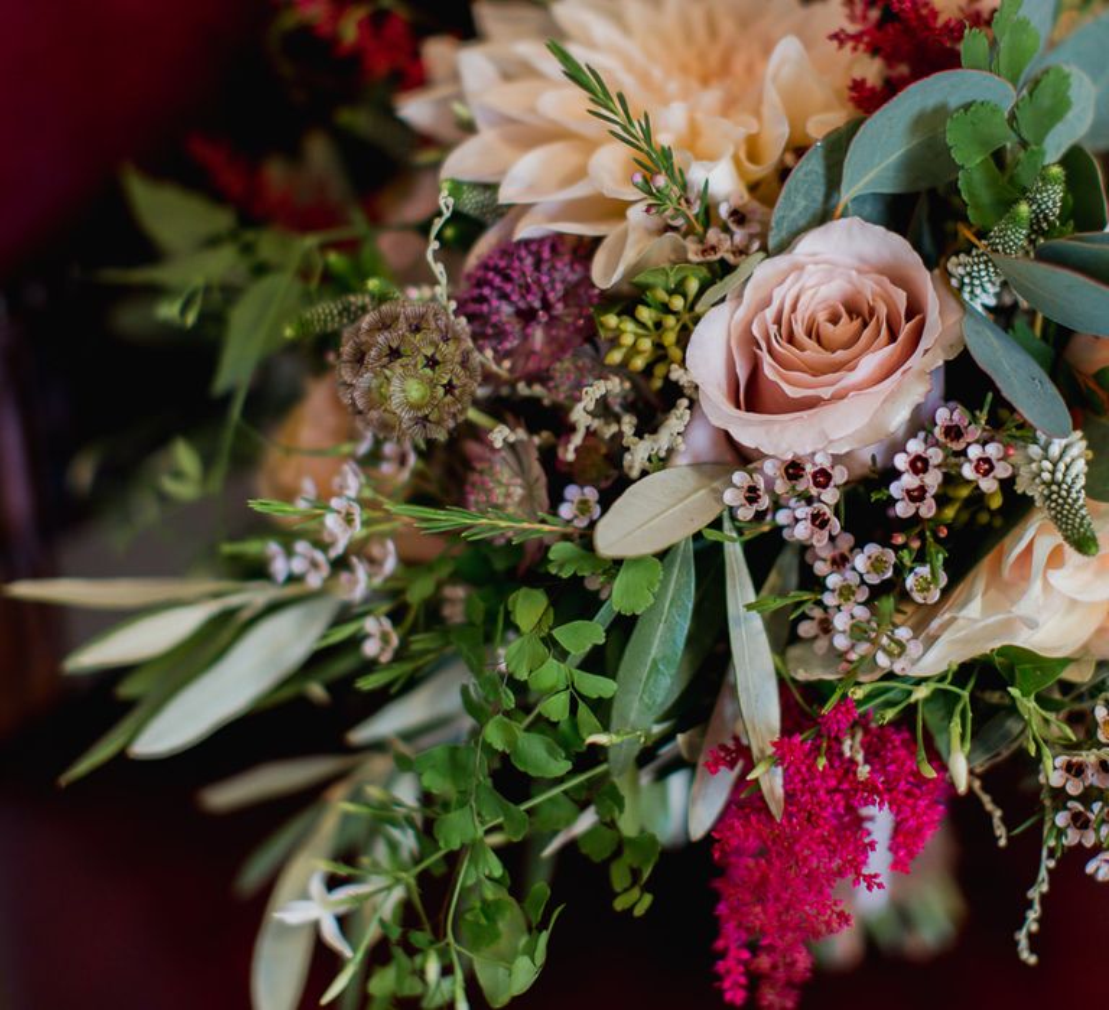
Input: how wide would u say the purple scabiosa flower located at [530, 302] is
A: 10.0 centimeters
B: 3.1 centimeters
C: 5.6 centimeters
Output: B: 3.1 centimeters
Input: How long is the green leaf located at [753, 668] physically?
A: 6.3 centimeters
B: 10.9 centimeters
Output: A: 6.3 centimeters
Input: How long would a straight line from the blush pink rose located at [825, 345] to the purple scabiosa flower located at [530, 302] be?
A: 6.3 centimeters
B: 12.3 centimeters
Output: A: 6.3 centimeters
